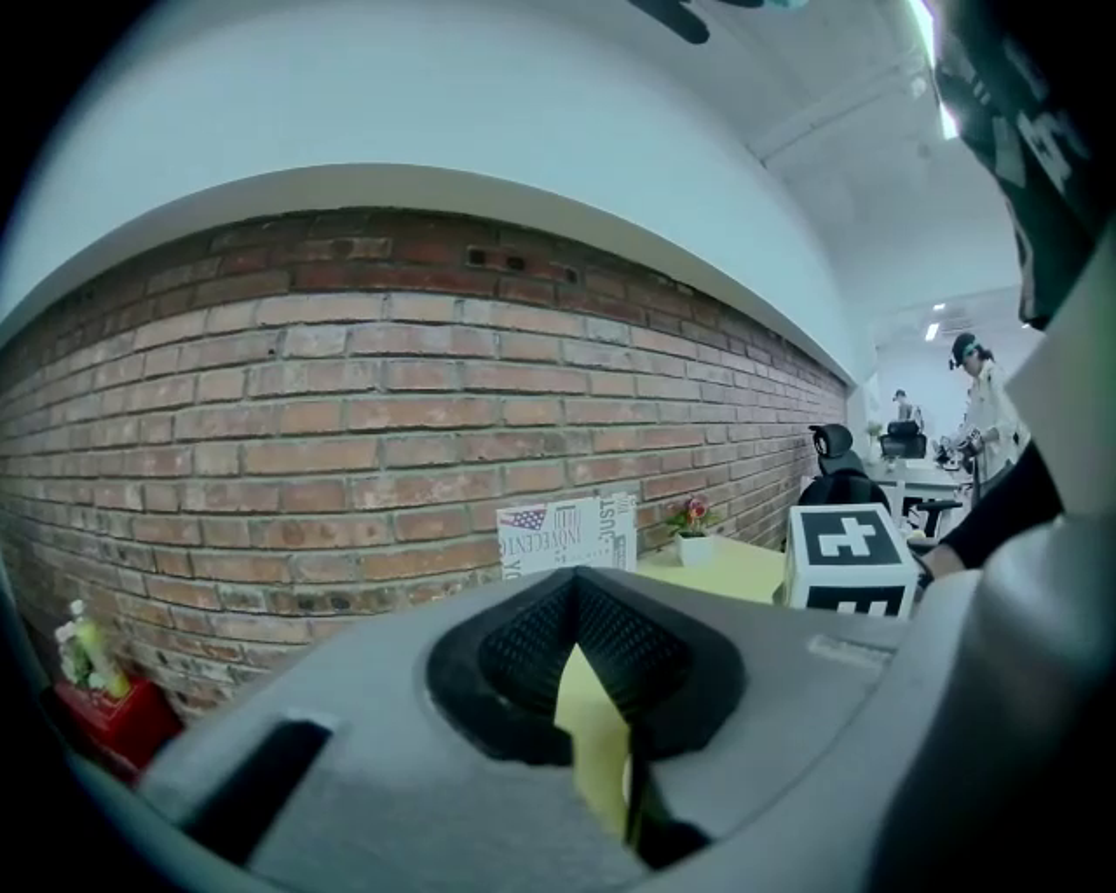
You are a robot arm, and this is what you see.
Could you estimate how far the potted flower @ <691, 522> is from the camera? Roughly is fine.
approx. 492 mm

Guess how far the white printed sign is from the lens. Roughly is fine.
approx. 452 mm

